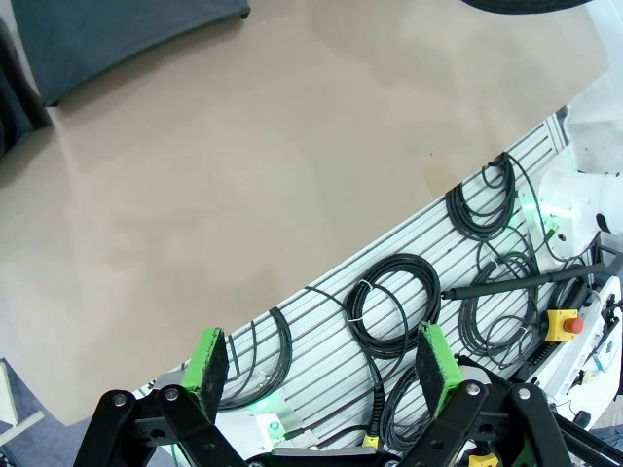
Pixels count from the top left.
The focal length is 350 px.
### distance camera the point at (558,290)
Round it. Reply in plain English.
About 27 inches.

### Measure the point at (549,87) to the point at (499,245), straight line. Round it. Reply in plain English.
Roughly 13 inches in a straight line.

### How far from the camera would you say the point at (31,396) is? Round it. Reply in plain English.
Somewhere near 43 inches.

